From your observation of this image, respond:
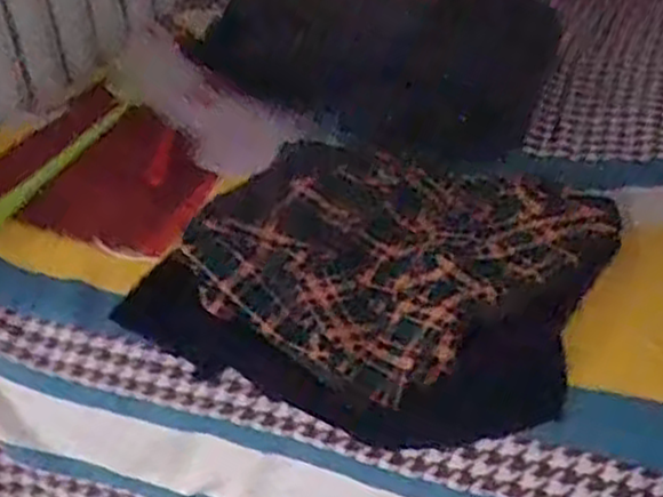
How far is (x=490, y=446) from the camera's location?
74.2 cm

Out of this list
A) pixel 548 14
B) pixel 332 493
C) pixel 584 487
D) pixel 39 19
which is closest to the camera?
pixel 584 487

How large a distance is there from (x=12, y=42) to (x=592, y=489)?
0.92 m

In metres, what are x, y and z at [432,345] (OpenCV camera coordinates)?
(0.084, 0.081, 0.742)

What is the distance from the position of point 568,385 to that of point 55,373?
0.48m

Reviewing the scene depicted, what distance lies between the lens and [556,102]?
46.33 inches

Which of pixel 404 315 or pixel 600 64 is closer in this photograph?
pixel 404 315

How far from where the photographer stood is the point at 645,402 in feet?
2.40

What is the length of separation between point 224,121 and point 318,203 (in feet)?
0.97

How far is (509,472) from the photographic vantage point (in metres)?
0.73

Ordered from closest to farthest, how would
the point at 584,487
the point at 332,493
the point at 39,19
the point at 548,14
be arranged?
the point at 584,487 < the point at 332,493 < the point at 548,14 < the point at 39,19

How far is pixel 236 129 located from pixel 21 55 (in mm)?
328

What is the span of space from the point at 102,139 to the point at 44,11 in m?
0.27

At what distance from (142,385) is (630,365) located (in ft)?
1.44

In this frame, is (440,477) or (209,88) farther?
(209,88)

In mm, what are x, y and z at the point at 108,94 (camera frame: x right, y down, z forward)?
(-294, -203, 1173)

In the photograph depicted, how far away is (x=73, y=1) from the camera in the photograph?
1.23 metres

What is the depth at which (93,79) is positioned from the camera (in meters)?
1.19

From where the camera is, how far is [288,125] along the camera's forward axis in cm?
111.9

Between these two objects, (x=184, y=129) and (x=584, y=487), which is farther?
(x=184, y=129)

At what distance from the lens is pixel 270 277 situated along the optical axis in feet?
2.67

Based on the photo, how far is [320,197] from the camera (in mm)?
890

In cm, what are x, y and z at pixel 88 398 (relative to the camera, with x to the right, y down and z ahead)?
(-23.2, 14.3, 85.1)
